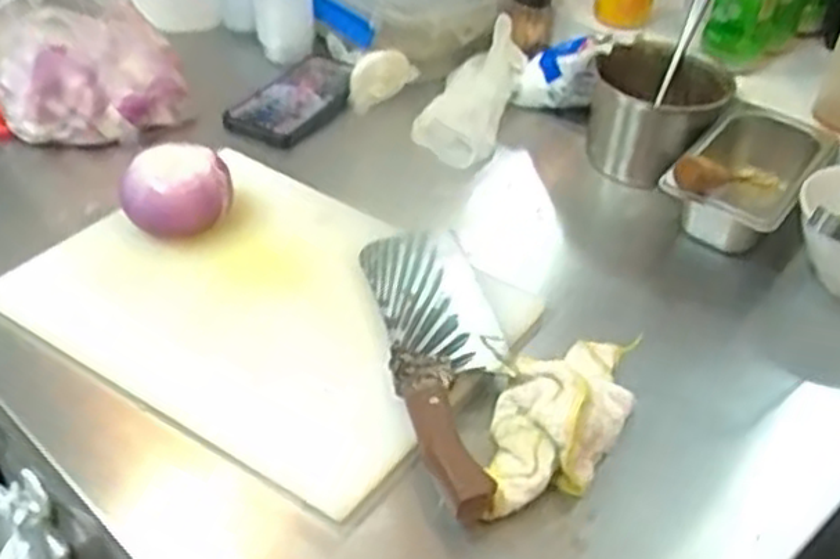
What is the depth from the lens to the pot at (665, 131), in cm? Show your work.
Opposite edges: (591, 99), (732, 98)
Actual size parallel to the image plane: about 14.0 cm
Apparent size = sqrt((732 - 591)^2 + (99 - 98)^2) = 141 px
Focal length: about 940 px
Depth = focal length * actual size / apparent size = 940 * 14.0 / 141 = 93.3 cm
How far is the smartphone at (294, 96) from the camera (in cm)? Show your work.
Opposite edges: (245, 135), (350, 66)
Actual size parallel to the image plane: about 12.9 cm
Apparent size = sqrt((350 - 245)^2 + (135 - 66)^2) = 126 px
Depth = focal length * actual size / apparent size = 940 * 12.9 / 126 = 96.2 cm
